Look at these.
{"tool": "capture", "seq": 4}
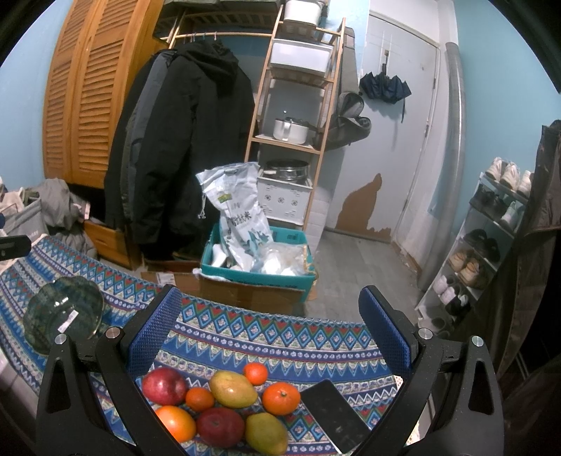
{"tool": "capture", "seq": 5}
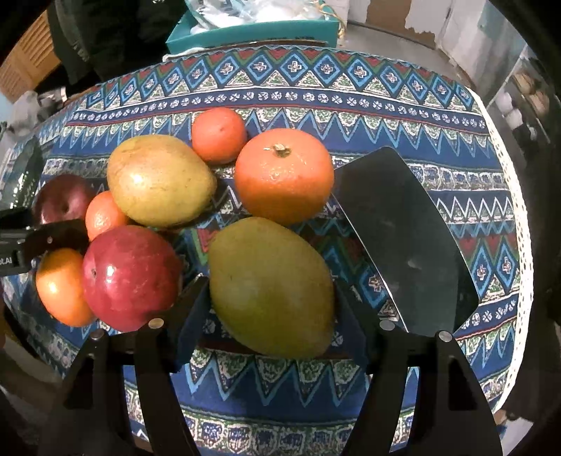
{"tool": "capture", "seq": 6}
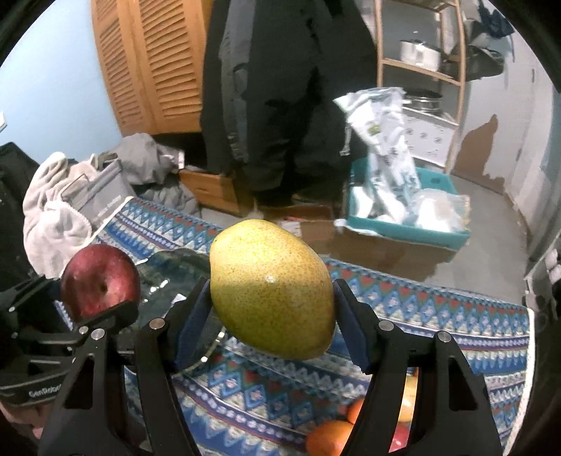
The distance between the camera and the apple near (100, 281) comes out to 11 centimeters.
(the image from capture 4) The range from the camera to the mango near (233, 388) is 25 centimeters.
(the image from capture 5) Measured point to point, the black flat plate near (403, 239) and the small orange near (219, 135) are 15 centimeters apart.
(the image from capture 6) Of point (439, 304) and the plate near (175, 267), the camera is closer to point (439, 304).
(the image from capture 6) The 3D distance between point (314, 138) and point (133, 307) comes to 59 centimeters.
